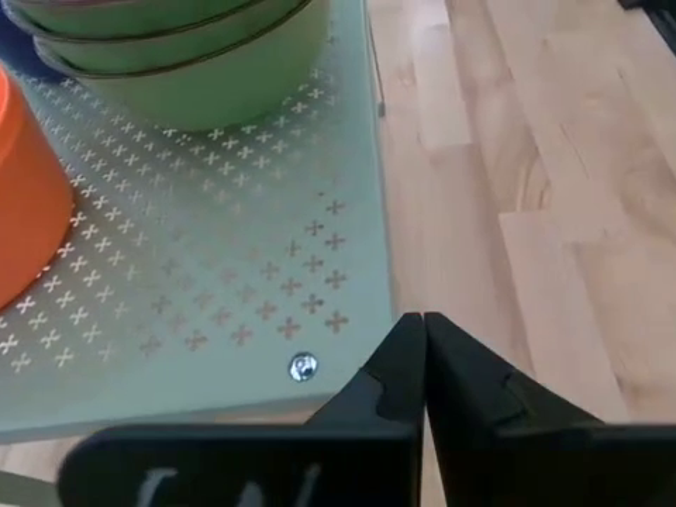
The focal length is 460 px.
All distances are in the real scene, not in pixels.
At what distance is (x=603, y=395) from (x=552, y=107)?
0.259 m

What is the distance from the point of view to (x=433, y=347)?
8.4cm

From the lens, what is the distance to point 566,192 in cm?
33.7

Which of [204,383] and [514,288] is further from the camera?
[514,288]

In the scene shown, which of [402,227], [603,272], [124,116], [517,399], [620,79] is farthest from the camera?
[620,79]

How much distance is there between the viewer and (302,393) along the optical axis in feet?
0.450

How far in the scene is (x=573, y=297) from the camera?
11.35 inches

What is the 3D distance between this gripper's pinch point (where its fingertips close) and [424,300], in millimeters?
208

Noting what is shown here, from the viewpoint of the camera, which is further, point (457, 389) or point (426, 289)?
point (426, 289)

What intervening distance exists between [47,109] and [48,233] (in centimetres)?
10.9

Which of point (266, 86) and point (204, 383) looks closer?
point (204, 383)

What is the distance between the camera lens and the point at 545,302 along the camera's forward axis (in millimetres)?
291

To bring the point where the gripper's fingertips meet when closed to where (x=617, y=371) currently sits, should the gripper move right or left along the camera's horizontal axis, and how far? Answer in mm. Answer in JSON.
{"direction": "right", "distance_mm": 147}

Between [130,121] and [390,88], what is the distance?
28.2cm

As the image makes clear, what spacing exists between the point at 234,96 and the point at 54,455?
0.269 metres

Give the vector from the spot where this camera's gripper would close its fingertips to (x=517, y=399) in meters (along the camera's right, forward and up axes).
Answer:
(0.004, -0.046, 0.000)

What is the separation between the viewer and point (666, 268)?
285mm

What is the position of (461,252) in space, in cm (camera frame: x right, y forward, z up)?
(9.1, 32.7, 0.0)

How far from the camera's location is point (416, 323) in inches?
3.77

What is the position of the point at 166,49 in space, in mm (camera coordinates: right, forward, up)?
(-52, 145, 62)

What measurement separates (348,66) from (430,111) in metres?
0.217

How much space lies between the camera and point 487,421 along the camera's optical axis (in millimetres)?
57

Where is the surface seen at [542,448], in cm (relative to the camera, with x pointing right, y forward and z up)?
(2.0, 4.2, -1.9)

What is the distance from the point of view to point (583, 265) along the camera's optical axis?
300 mm

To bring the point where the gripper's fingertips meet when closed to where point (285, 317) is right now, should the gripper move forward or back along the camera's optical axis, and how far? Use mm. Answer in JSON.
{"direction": "forward", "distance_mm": 45}

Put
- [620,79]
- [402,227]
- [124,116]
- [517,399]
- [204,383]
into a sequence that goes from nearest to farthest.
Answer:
[517,399], [204,383], [124,116], [402,227], [620,79]

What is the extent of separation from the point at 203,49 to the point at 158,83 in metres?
0.020
